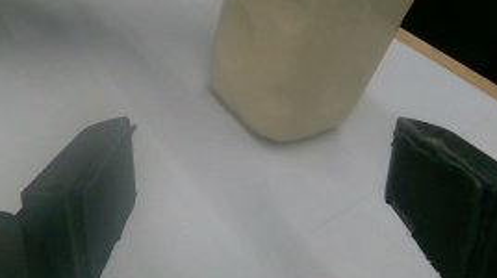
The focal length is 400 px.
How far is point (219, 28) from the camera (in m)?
0.239
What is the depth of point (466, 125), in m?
0.324
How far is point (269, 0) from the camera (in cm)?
19.9
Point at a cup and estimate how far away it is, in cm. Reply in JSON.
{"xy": [306, 41], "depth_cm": 19.4}
